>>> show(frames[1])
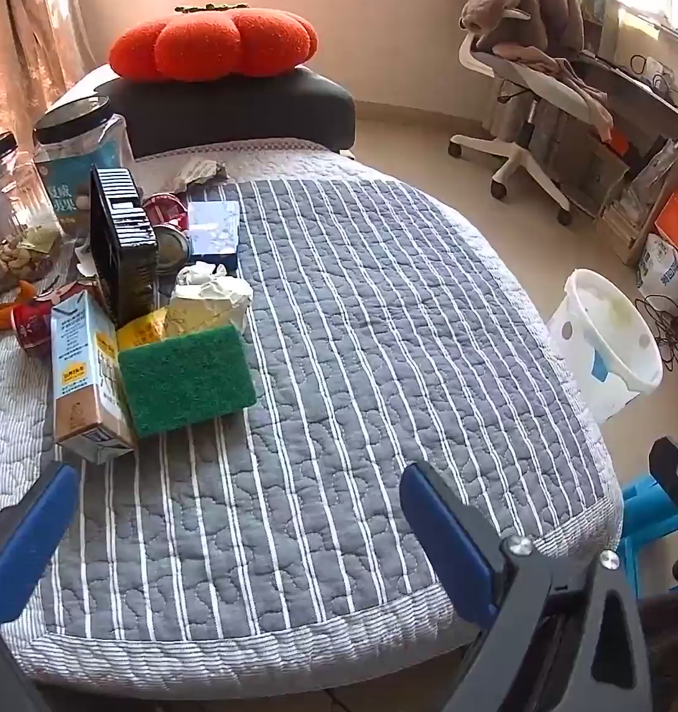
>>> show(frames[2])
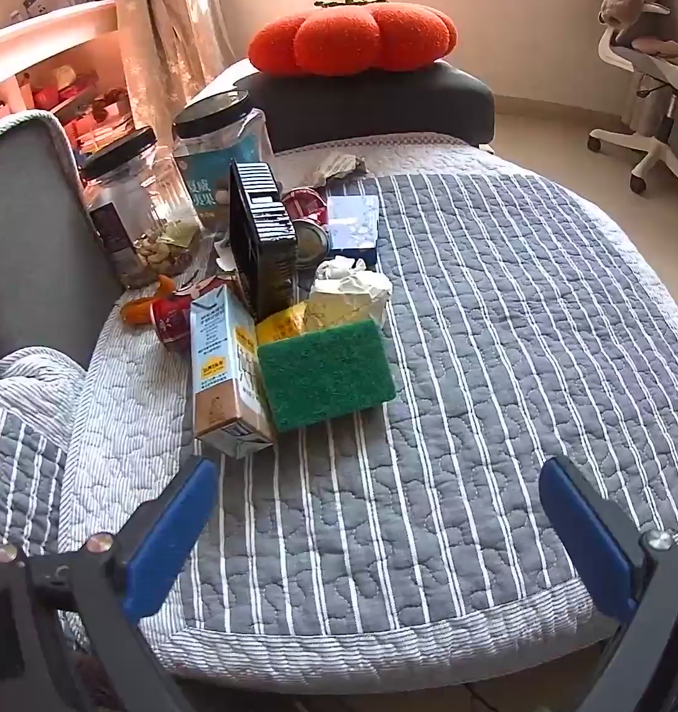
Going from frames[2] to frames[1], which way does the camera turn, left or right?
right
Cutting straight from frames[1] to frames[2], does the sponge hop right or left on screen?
right
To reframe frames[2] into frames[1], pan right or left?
right
